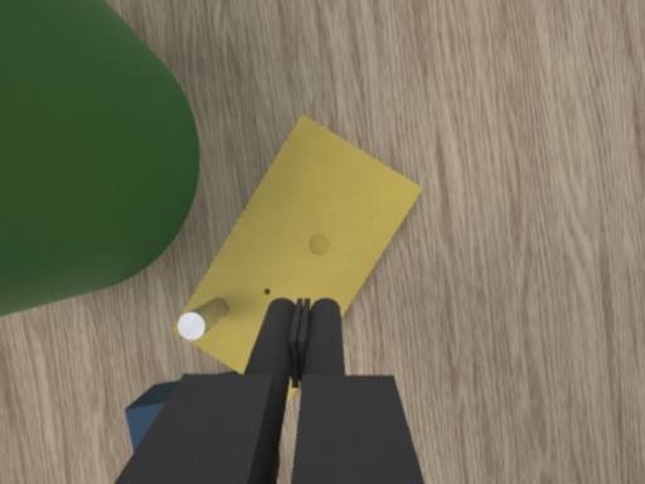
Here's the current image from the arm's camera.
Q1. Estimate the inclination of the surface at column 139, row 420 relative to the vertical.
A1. ~90°

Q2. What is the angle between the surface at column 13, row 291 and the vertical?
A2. ~1°

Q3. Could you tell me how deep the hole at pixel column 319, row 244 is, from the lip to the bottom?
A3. ~0.4 centimeters

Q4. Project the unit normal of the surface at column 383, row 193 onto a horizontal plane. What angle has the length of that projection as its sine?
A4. ~0°

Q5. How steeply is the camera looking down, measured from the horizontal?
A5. ~88°

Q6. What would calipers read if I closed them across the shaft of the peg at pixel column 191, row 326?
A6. ~1.6 centimeters

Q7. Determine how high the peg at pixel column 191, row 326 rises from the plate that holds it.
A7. ~3.9 centimeters

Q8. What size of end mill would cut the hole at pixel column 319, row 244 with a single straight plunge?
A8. ~1.5 centimeters

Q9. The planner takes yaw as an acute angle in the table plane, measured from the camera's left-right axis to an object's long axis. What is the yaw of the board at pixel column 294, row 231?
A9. ~58°

